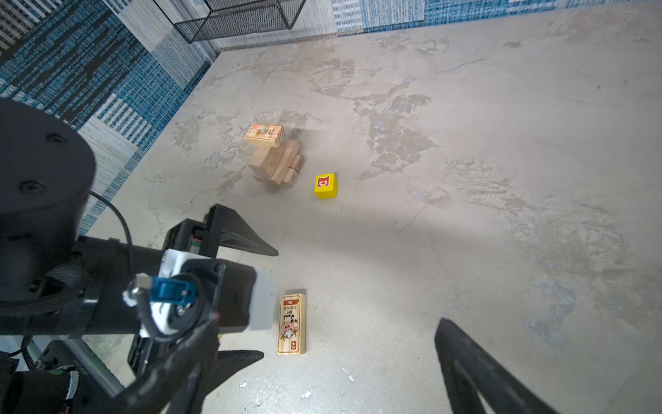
The flat ox-picture block at [292, 325] is approximately 1.3 in in width.
Measured in 3D, the distance from the tower at [276, 161] to the flat ox-picture block at [292, 325] is 8.7 in.
